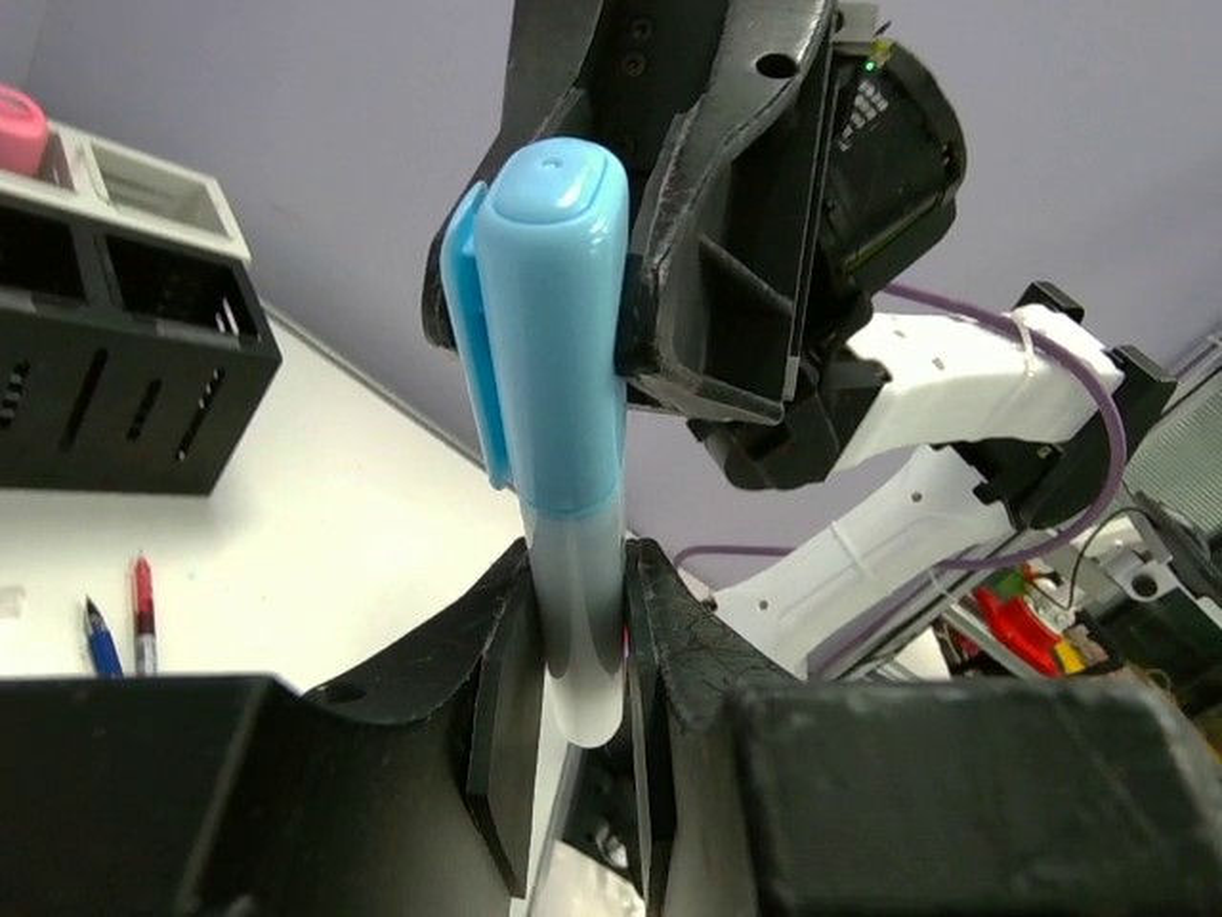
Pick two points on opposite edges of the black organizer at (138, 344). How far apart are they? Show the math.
True size ≈ 15.8 cm
Opposite edges: (131, 492), (142, 236)
Apparent size = √((142 − 131)² + (492 − 236)²) = 256 px
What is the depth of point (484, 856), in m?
0.065
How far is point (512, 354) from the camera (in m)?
0.085
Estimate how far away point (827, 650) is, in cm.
84.8
